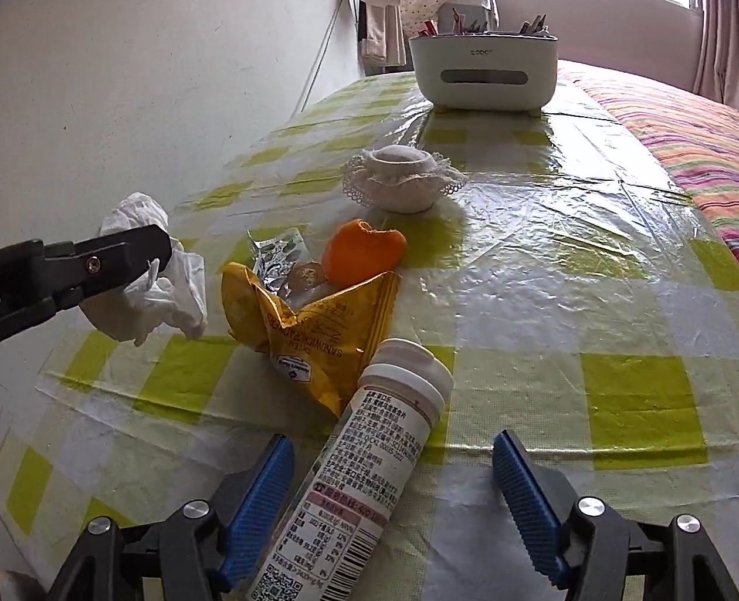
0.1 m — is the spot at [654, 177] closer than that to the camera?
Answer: no
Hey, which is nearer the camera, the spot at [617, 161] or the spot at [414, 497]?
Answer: the spot at [414, 497]
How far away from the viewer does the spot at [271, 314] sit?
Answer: approximately 0.118 m
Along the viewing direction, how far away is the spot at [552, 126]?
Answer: approximately 0.376 m
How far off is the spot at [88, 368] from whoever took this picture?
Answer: approximately 0.201 m
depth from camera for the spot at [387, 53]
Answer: approximately 1.414 m
